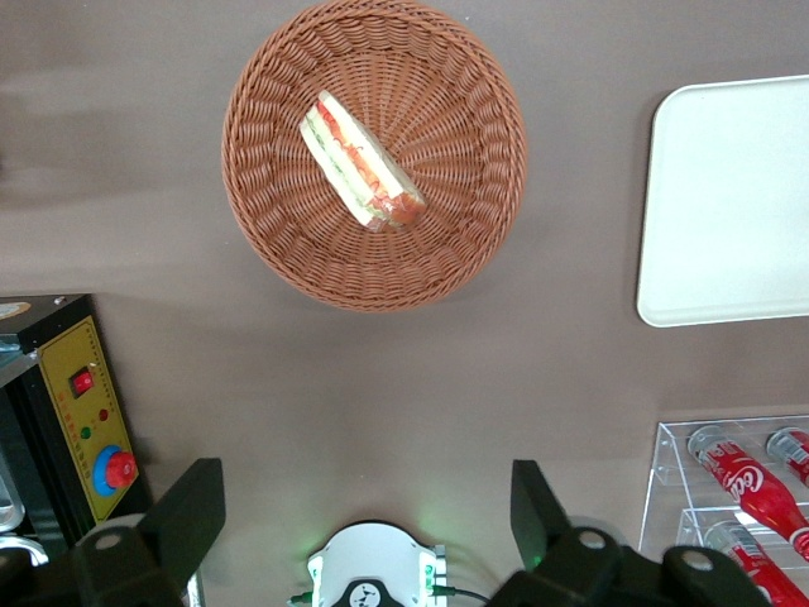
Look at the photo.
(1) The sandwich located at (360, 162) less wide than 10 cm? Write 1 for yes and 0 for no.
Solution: 1
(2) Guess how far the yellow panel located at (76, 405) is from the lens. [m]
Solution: 0.537 m
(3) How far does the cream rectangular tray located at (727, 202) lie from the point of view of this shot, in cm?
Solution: 53.9 cm
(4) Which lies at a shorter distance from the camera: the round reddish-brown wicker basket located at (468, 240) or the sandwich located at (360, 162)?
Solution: the sandwich
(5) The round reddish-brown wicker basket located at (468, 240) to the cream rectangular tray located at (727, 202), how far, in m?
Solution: 0.294 m
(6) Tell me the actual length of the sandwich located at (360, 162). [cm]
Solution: 14.4 cm
